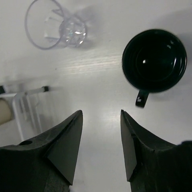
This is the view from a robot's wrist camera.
<question>Lateral offset, tool tip to the dark teal mug at (154, 60)?</question>
<answer>9.4 centimetres to the right</answer>
<question>remaining gripper advance to the dark teal mug at (154, 60)?</question>
<answer>About 15.6 centimetres</answer>
